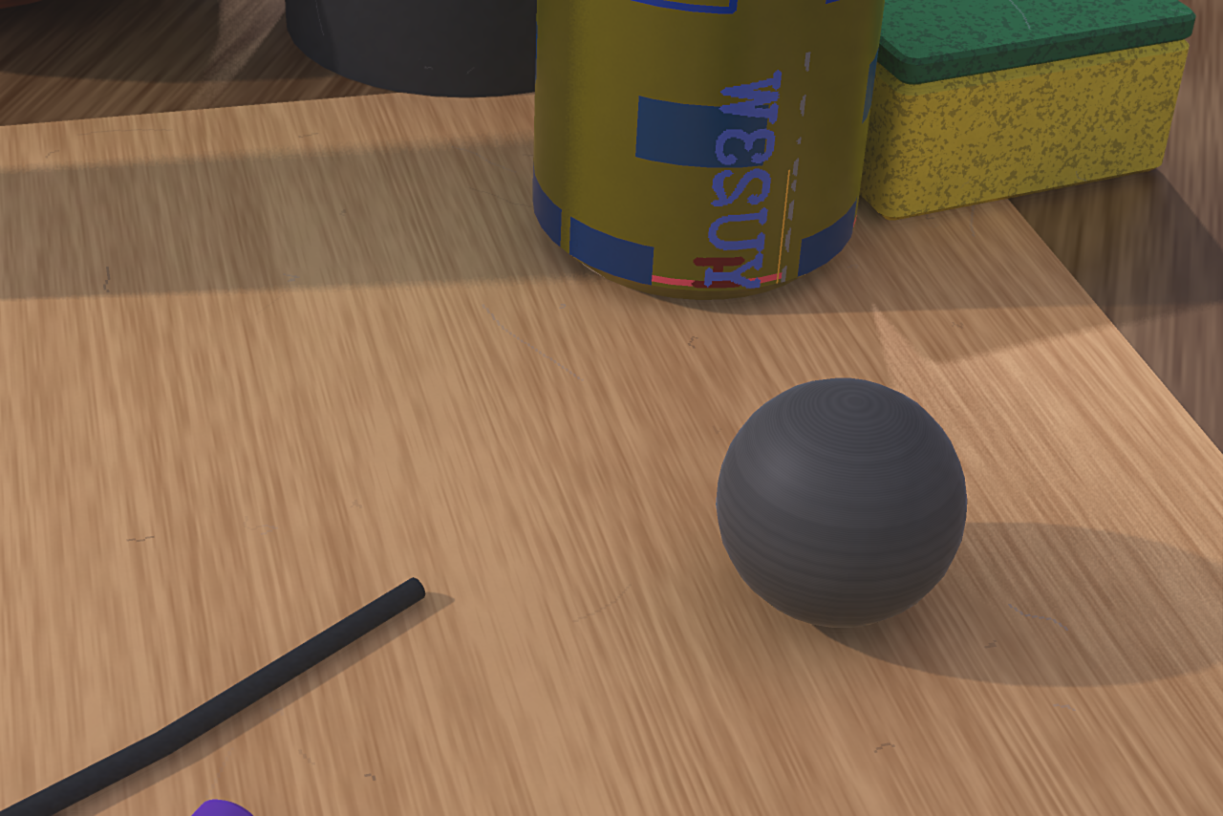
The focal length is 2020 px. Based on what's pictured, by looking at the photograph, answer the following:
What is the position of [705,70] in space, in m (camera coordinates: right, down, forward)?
(0.017, -0.062, 0.370)

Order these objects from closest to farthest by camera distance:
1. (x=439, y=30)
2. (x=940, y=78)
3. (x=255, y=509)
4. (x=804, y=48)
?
(x=255, y=509) → (x=804, y=48) → (x=940, y=78) → (x=439, y=30)

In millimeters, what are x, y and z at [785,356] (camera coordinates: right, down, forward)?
(34, -10, 391)

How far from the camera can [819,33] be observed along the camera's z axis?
0.37 m

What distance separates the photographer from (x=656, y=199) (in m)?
0.39

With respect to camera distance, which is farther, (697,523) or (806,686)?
(697,523)

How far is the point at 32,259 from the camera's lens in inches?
16.05

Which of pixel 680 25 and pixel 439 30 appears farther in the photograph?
pixel 439 30

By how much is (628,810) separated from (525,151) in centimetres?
19.8

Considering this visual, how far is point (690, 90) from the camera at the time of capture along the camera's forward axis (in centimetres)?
37.2

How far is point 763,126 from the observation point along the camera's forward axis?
37.8 centimetres

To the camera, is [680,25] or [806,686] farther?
[680,25]

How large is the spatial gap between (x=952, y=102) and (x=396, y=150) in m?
0.12

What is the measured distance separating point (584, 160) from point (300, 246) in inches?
2.58

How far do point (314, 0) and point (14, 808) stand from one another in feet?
0.80

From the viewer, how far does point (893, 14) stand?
42.8cm

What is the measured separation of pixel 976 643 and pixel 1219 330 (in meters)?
0.12

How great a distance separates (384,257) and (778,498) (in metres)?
0.14

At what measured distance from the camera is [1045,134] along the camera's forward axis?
1.431ft

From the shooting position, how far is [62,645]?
1.039ft

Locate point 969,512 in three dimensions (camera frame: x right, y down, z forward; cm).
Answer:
(6.3, 1.8, 35.4)

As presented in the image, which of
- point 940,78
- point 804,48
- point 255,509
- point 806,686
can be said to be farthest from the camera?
point 940,78

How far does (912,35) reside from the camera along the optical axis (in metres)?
0.42
